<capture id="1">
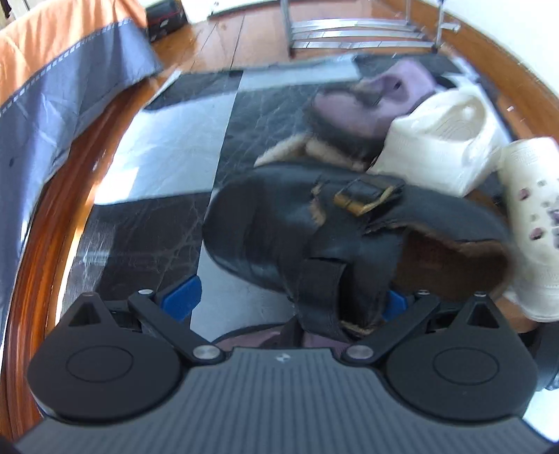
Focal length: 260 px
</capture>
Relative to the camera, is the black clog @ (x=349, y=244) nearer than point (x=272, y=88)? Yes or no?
Yes.
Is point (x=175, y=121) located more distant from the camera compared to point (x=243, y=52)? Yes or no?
No.
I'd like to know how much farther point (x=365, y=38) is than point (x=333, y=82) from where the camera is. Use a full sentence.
Compared with point (x=333, y=82), point (x=365, y=38) is farther from the lens by 0.097 m.
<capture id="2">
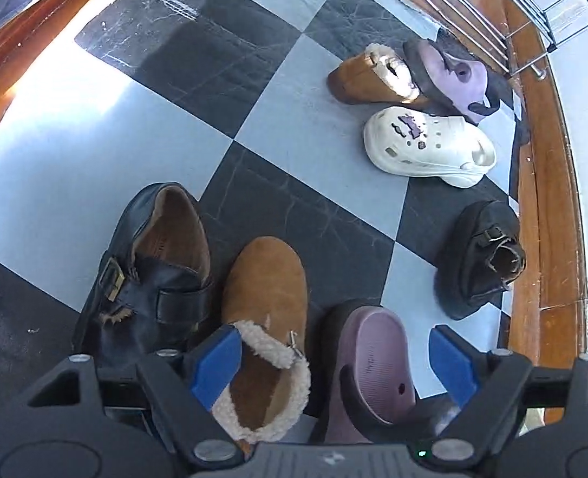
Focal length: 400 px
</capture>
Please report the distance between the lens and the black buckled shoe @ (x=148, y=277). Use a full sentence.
The range from the camera to the black buckled shoe @ (x=148, y=277) is 0.319 m.
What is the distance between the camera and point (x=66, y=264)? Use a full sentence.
Seen from the camera, point (x=66, y=264) lies at a depth of 0.366 m.
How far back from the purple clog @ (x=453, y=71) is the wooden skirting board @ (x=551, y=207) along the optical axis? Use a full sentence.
The wooden skirting board @ (x=551, y=207) sits deeper in the scene than the purple clog @ (x=453, y=71), by 0.197 m.
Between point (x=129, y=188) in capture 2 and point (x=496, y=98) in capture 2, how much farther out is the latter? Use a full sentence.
Point (x=496, y=98) in capture 2 is more remote from the camera than point (x=129, y=188) in capture 2 by 0.293 m.
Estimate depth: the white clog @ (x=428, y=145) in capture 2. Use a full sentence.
Measured from the camera, the white clog @ (x=428, y=145) in capture 2 is 0.576 m away.
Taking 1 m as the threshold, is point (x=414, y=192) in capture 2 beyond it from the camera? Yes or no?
No.
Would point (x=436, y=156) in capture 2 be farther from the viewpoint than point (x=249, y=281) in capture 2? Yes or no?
Yes.
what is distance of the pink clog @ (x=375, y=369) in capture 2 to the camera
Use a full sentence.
The depth of the pink clog @ (x=375, y=369) in capture 2 is 0.435 m.
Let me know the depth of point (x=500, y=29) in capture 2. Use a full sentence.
By my estimate, point (x=500, y=29) in capture 2 is 1.132 m from the camera.
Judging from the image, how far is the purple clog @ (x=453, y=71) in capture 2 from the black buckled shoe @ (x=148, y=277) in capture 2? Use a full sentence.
The distance separating the purple clog @ (x=453, y=71) in capture 2 and the black buckled shoe @ (x=148, y=277) in capture 2 is roughly 0.571 m.
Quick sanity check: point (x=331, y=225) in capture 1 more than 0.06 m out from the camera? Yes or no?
Yes.
